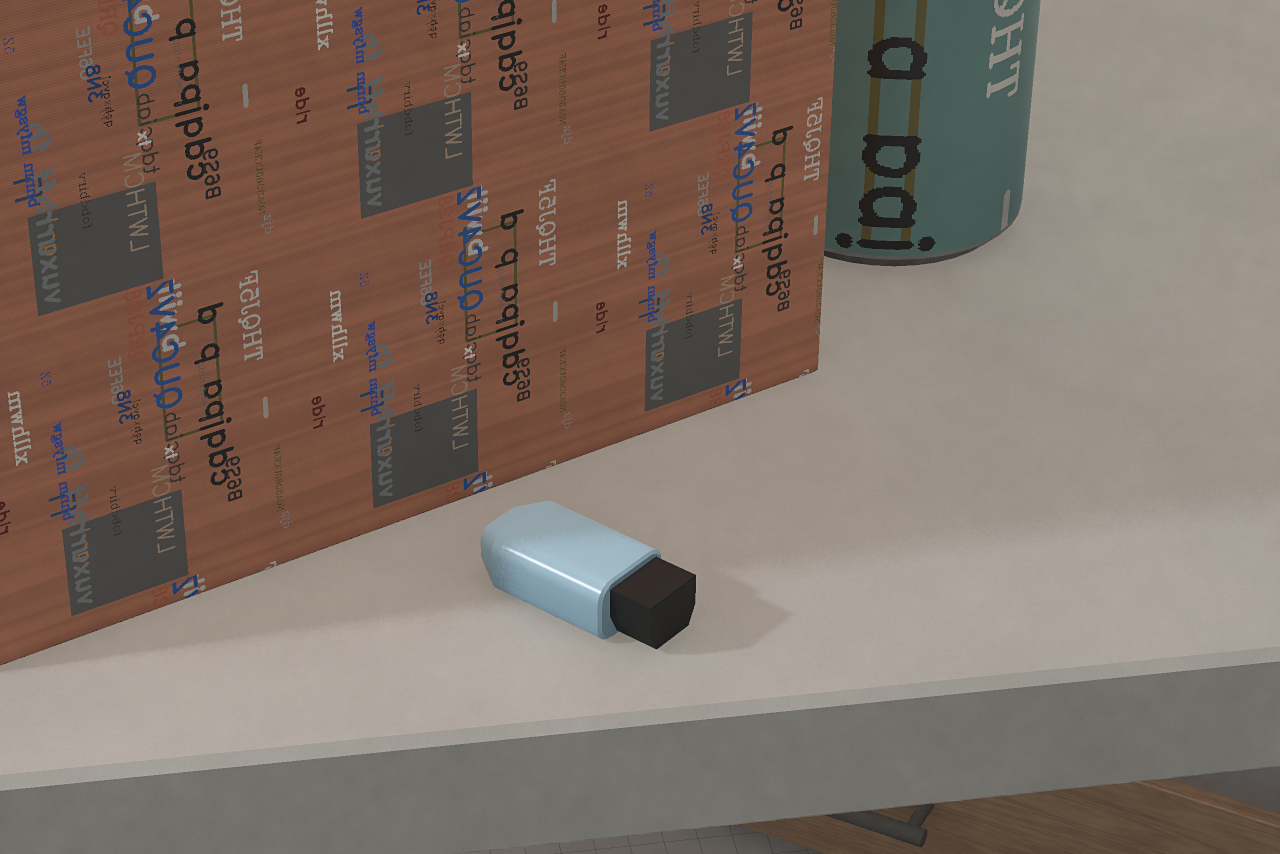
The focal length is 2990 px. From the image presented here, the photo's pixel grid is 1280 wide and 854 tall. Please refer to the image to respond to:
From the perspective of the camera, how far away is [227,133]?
1.762ft

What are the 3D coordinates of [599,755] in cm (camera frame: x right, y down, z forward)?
(-0.8, 6.1, 55.6)

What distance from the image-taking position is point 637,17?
1.903 ft

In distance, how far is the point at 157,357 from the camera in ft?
1.81

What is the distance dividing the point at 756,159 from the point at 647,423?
6.1cm

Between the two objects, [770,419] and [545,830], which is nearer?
[545,830]

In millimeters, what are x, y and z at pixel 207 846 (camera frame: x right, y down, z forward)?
(-80, 77, 551)

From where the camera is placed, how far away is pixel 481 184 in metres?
0.58

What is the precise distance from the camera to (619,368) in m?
0.62

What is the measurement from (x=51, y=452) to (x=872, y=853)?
1304 mm

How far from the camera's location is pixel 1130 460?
629 mm

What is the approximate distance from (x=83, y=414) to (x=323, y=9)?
86mm

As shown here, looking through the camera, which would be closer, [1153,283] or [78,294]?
[78,294]

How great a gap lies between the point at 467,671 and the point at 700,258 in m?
0.11

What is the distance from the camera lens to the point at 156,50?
52.0cm

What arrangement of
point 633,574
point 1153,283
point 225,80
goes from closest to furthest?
point 225,80
point 633,574
point 1153,283

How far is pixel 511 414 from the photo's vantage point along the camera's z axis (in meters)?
0.61
